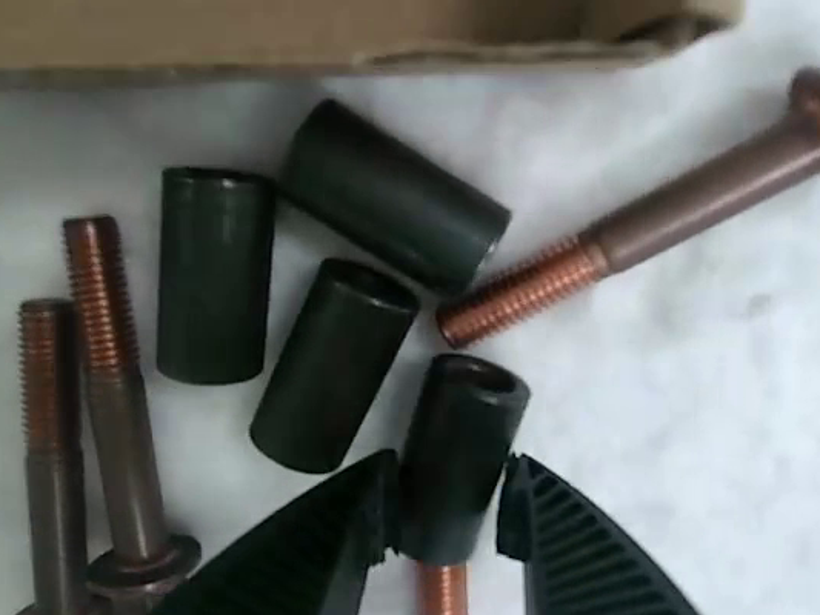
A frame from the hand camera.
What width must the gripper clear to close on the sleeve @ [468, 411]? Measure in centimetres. 1.7 cm.
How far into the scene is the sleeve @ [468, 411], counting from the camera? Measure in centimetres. 11.2 cm.
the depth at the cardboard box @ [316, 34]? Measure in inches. 4.2 in.
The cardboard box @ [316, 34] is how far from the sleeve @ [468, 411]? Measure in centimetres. 6.3 cm.
